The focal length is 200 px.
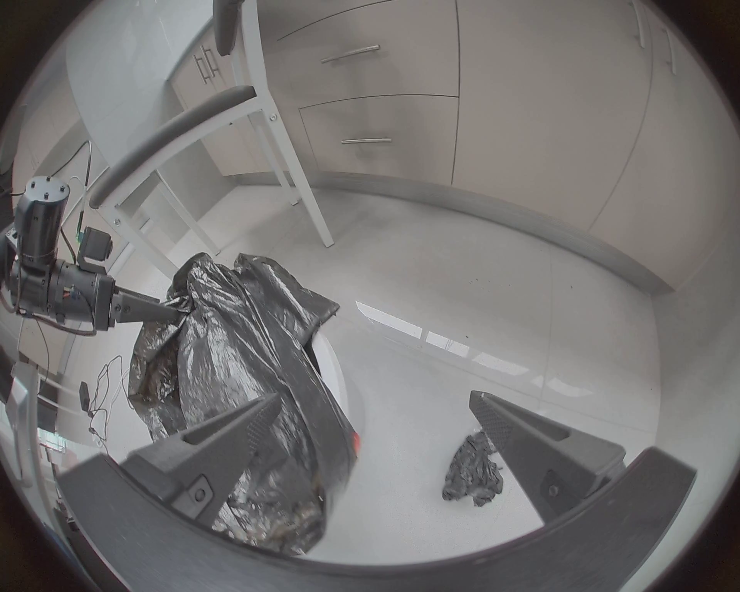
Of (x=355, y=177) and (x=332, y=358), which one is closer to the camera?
(x=332, y=358)

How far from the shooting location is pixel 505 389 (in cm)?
30.9

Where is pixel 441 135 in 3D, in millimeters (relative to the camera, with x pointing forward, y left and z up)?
(366, -161, 364)

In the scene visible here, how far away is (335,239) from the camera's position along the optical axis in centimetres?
58.1

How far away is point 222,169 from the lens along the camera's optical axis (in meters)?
0.844

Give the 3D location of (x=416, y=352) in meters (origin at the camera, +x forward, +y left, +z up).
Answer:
(0.377, -0.091, -0.112)

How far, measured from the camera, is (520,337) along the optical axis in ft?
1.159

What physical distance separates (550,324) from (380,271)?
422 millimetres

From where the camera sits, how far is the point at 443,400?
0.323 meters

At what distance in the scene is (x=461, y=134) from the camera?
34.1 cm

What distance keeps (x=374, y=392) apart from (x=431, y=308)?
0.208 metres

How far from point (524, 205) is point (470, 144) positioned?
0.198m

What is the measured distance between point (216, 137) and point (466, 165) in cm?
108.2

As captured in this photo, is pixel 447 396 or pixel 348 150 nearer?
pixel 447 396

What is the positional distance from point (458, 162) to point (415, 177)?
0.130 meters

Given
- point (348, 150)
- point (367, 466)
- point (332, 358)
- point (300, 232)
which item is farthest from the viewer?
point (300, 232)

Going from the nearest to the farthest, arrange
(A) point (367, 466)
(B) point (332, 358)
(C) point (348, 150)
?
(B) point (332, 358)
(A) point (367, 466)
(C) point (348, 150)

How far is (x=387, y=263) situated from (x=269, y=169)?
2.271 feet

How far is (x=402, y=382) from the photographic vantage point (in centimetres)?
35.2

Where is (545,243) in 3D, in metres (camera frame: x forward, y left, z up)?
(0.463, -0.518, 0.153)

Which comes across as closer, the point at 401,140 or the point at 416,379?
the point at 416,379

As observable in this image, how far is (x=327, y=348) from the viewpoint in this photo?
15.4 cm

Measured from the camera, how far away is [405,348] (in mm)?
385
